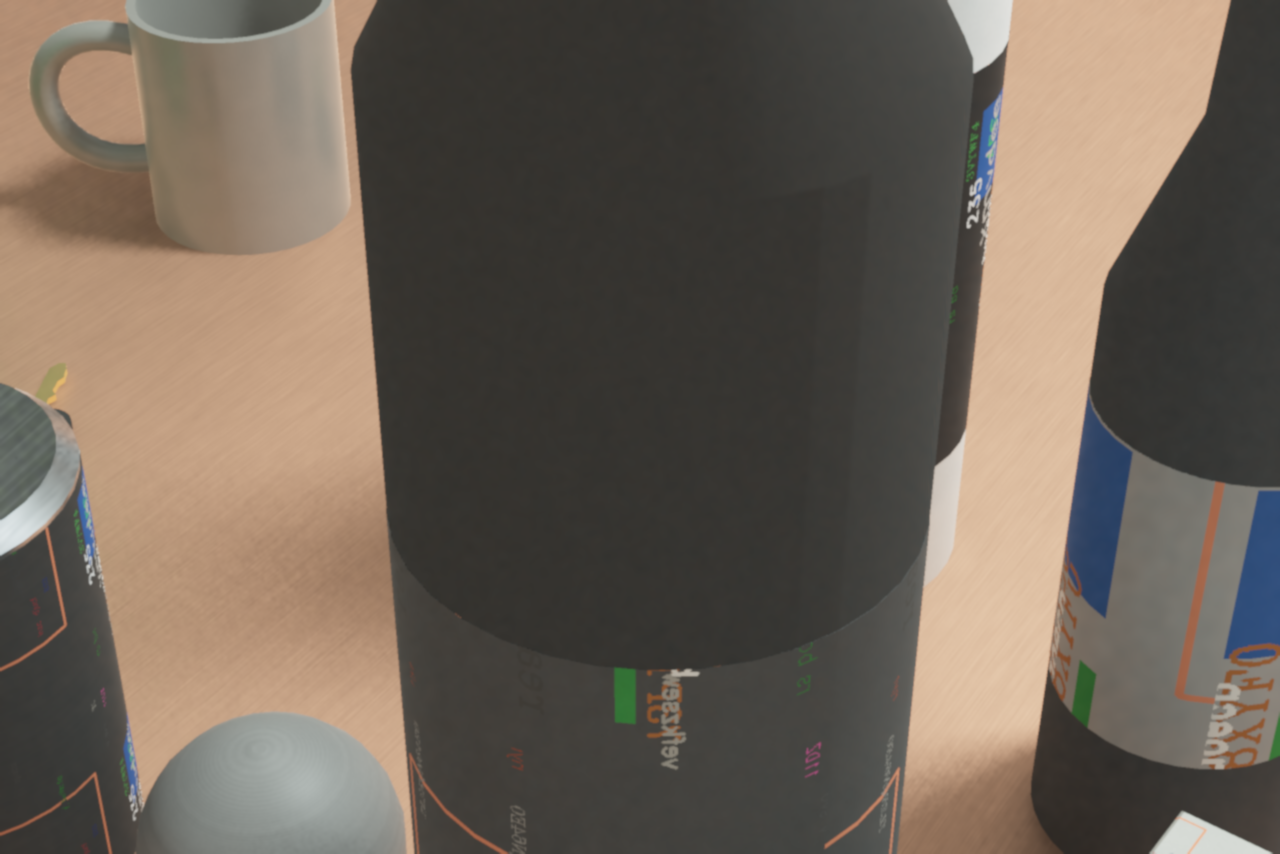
Give me the depth of the surface at column 960, row 2.
47.5 centimeters

Estimate how far the surface at column 570, row 718 lies from the mug at column 219, row 117 in the physical scene.
40.8 centimeters

How far is the mug at column 219, row 117 from where the picture was taken?
68.7 centimeters

For my depth test, please say which of the surface at column 279, row 84 and the surface at column 771, row 70 is the farther object.
The surface at column 279, row 84

The surface at column 570, row 718 is how far from the camera?
32.5 centimeters

How far is the surface at column 279, row 84 located from the surface at column 960, row 2?
28.1 centimeters

